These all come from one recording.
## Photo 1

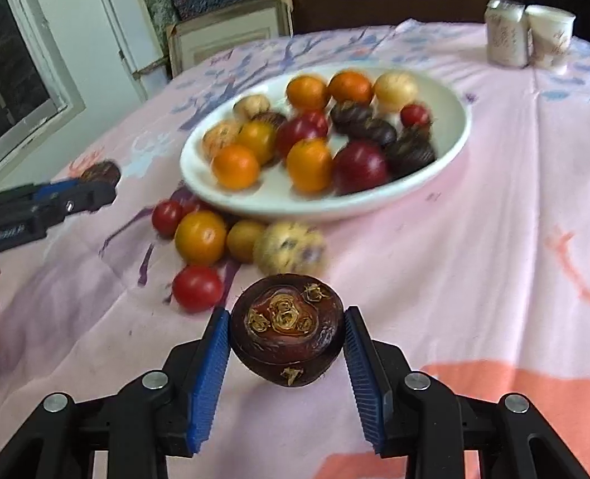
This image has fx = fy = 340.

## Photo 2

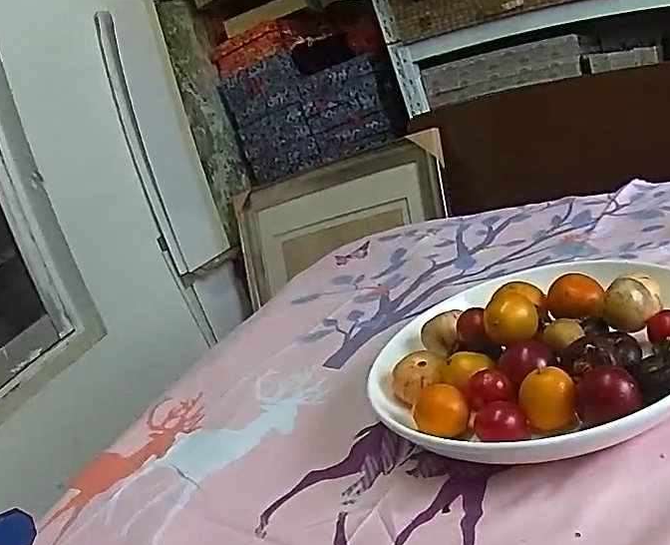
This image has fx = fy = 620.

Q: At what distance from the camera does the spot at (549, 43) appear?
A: 134.8 cm
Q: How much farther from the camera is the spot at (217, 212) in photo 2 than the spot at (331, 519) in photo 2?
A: 150.7 cm
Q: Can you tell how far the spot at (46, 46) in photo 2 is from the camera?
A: 146.3 cm
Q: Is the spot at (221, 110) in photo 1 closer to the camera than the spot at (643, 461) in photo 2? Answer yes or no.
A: No
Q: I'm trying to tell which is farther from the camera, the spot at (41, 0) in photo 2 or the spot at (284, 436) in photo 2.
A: The spot at (41, 0) in photo 2
